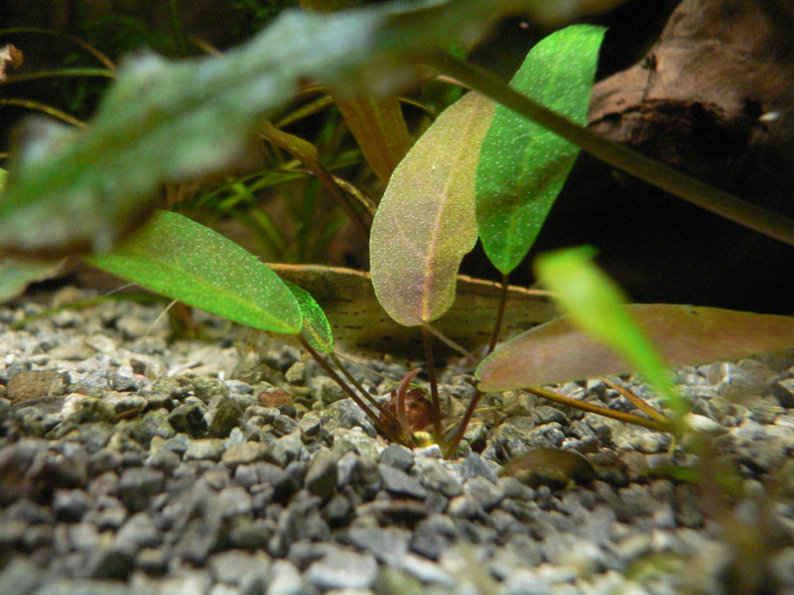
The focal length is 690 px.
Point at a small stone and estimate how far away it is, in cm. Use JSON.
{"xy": [36, 385], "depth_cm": 9.8}
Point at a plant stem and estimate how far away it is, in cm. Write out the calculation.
Location: (602, 411)
Edge pixels: (523, 389), (672, 428)
Apparent size = √((672 - 523)² + (428 - 389)²) = 154 px
True size ≈ 2.1 cm
Depth = focal length × true size / apparent size = 690 × 2.1 / 154 = 9.4 cm
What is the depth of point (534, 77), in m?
0.09
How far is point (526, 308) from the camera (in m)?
0.13
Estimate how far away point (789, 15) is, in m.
0.11
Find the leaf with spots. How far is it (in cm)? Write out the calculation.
Location: (530, 146)
Edge pixels: (492, 261), (576, 25)
Apparent size = √((576 - 492)² + (261 - 25)²) = 251 px
True size ≈ 3.3 cm
Depth = focal length × true size / apparent size = 690 × 3.3 / 251 = 9.1 cm
